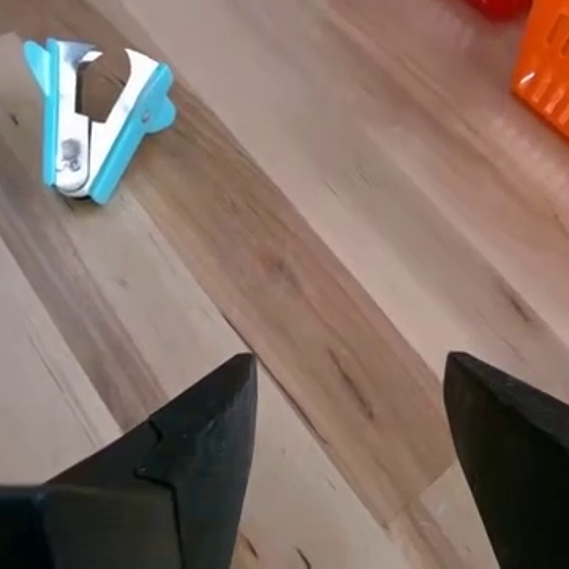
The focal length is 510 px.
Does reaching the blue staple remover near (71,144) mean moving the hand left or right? Left!
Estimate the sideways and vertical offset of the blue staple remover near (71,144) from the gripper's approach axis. The gripper should go 3.6 inches left and 1.6 inches up.
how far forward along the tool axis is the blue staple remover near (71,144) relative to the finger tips That'd be 3.2 inches.
